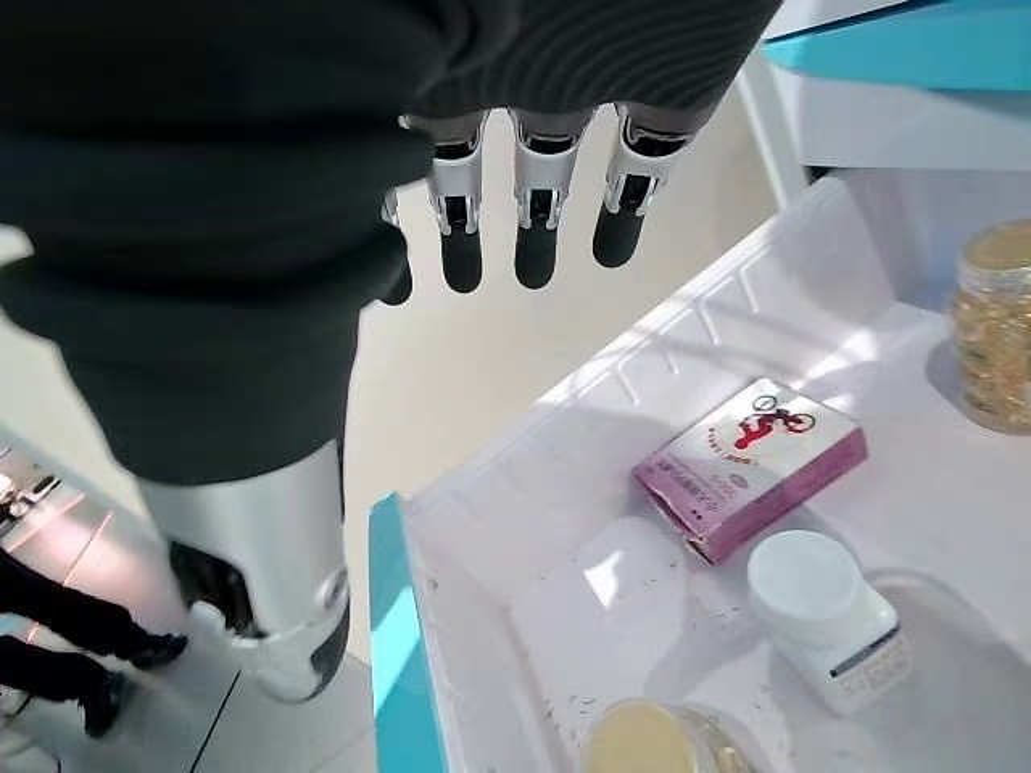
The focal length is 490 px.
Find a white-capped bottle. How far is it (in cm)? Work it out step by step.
Pixel: (822, 604)
Endpoints: (765, 540), (885, 689)
Size in the image = sqrt((885 - 765)**2 + (689 - 540)**2) = 191 px
Actual size ~ 7.3 cm
Depth = focal length * actual size / size in the image = 490 * 7.3 / 191 = 18.7 cm
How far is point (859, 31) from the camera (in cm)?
23.4
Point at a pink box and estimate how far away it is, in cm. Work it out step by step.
Pixel: (751, 466)
Endpoints: (672, 517), (827, 407)
Size in the image = sqrt((827 - 672)**2 + (517 - 407)**2) = 190 px
Actual size ~ 10.8 cm
Depth = focal length * actual size / size in the image = 490 * 10.8 / 190 = 27.9 cm
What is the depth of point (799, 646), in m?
0.185
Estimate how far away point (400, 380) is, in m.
0.566
